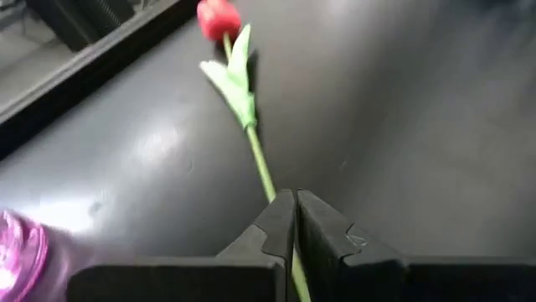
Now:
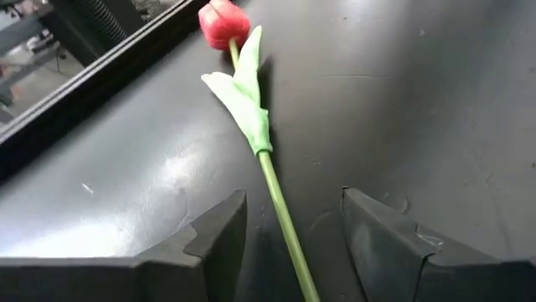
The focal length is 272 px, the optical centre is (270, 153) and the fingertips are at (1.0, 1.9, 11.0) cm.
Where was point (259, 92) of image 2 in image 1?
[247, 80]
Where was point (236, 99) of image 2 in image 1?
[230, 86]
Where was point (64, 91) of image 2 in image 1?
[63, 73]
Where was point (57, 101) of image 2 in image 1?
[58, 83]
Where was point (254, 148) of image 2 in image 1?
[243, 122]
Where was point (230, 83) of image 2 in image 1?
[225, 73]
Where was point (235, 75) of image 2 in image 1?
[229, 67]
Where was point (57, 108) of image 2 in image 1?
[58, 89]
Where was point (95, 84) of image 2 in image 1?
[94, 67]
